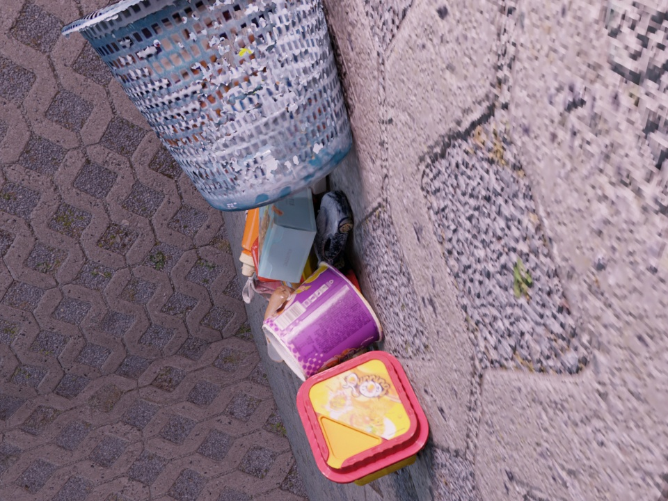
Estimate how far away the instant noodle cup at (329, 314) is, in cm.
70.7
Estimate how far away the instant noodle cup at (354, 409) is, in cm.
67.2
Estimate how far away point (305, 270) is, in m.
0.86
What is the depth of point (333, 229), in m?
0.71
